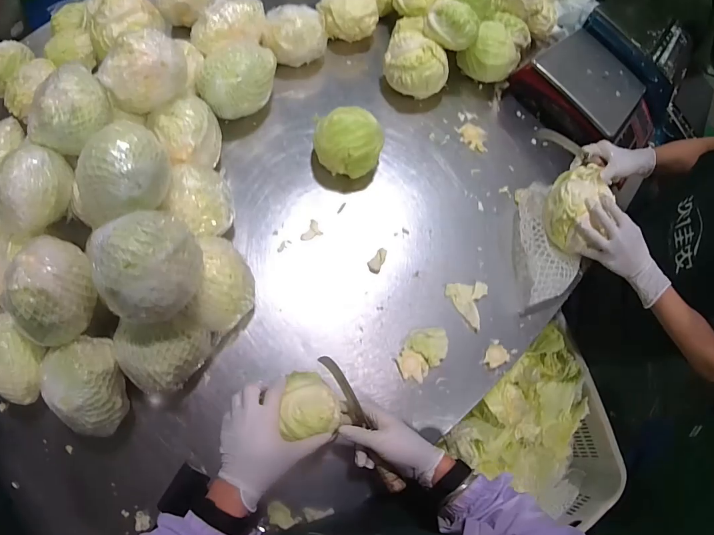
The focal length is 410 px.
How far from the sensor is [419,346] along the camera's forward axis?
586mm

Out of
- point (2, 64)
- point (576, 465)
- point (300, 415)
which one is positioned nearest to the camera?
point (300, 415)

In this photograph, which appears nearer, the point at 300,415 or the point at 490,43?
the point at 300,415

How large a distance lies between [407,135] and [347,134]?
0.559 feet

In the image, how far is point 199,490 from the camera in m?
0.383

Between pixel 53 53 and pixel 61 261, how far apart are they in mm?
516

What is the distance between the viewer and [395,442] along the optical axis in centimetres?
45.9

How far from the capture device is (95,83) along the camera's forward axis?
1.437ft

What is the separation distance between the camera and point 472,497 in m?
0.400

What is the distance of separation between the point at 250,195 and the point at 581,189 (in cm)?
53.8

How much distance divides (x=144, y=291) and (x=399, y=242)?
1.296ft

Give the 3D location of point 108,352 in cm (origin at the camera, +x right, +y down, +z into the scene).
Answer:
(-30.9, 11.6, 44.3)

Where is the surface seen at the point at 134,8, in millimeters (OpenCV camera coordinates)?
(-347, -412, 487)

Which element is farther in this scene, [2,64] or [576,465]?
[576,465]

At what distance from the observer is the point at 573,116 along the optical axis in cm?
70.0

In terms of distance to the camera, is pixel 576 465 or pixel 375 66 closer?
pixel 375 66

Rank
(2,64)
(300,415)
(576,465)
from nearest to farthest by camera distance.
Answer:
(300,415) < (2,64) < (576,465)

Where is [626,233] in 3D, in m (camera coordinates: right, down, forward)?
(0.429, -0.042, 0.547)

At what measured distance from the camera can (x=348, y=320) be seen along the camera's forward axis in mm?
599

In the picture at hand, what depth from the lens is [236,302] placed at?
51.0 centimetres

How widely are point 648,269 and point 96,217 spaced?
0.800 m

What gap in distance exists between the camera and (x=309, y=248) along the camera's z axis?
625 millimetres

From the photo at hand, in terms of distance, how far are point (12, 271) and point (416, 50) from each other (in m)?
0.697
